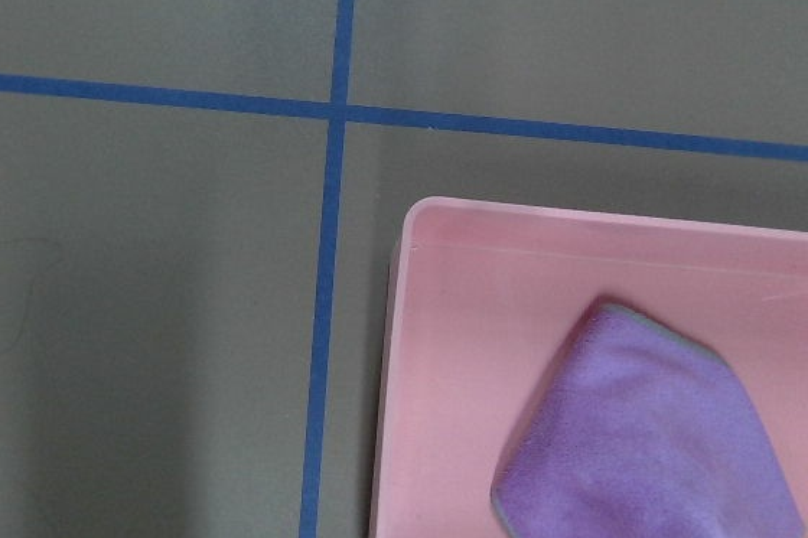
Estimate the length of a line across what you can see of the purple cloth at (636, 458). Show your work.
Real size ≈ 16.3 cm
Edges: (505, 525), (750, 402)
Size in pixels = sqrt((750 - 505)^2 + (525 - 402)^2) = 274 px
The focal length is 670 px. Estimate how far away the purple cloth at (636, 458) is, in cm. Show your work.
Depth = focal length * real size / size in pixels = 670 * 16.3 / 274 = 39.9 cm
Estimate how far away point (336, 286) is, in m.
0.396
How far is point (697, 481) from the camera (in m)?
0.381
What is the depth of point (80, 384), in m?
0.383
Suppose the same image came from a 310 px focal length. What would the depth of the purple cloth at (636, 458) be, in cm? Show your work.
Depth = focal length * real size / size in pixels = 310 * 16.3 / 274 = 18.4 cm
